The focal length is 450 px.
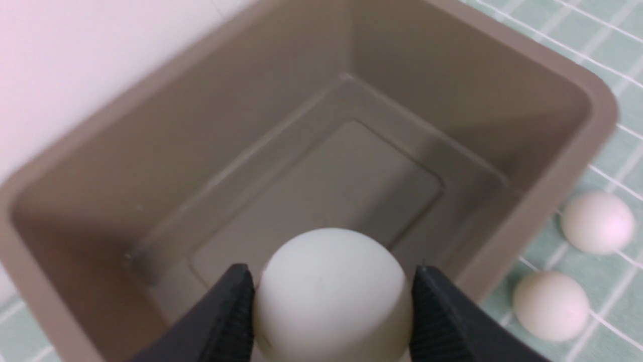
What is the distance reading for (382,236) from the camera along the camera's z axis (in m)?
0.321

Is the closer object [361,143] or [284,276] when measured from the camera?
[284,276]

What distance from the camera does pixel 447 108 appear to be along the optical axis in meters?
0.347

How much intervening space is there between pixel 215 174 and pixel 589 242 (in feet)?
0.869

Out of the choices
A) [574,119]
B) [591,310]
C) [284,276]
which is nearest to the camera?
[284,276]

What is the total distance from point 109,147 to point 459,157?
9.79 inches

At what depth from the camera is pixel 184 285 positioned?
12.27 inches

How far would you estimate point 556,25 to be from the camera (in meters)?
0.422

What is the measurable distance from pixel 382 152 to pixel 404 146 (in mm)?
19

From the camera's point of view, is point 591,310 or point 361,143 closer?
point 591,310

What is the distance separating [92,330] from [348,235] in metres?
0.164

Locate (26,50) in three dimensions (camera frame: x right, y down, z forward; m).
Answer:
(-0.160, -0.074, 0.245)

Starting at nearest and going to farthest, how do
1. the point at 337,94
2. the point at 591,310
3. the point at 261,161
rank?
the point at 591,310 < the point at 261,161 < the point at 337,94

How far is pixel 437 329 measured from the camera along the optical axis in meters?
0.097

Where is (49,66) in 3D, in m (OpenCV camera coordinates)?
(-0.156, -0.068, 0.259)

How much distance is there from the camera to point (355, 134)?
37.0 centimetres

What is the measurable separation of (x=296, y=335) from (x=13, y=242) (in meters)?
0.201

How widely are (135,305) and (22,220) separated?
0.083m

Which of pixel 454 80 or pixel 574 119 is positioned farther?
pixel 454 80

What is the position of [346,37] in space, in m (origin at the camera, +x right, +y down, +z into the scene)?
(0.019, -0.127, 0.387)

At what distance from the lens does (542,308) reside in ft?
0.844

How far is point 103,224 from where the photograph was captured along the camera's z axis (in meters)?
0.308

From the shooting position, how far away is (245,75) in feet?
1.094
